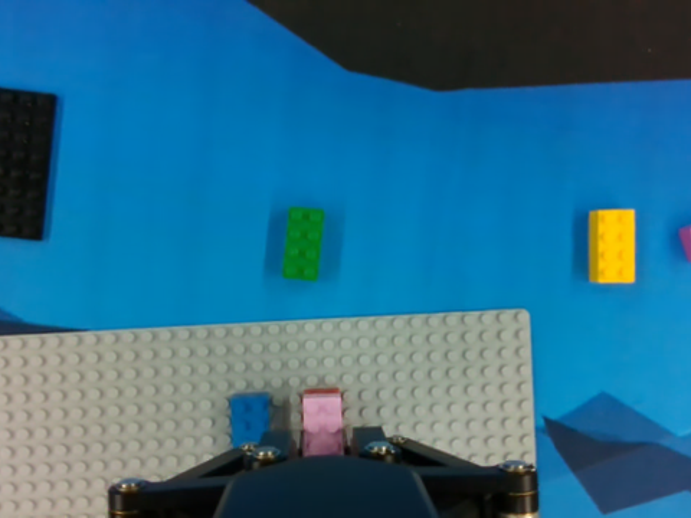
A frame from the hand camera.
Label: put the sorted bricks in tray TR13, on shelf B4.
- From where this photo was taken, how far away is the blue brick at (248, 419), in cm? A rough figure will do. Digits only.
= 28
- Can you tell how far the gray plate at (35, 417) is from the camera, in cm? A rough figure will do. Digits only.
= 28
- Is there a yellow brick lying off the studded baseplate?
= Yes, there is
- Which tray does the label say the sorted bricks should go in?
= The sorted bricks should go in tray TR13.
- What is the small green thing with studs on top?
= It is a green toy building brick.
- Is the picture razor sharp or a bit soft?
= A bit soft
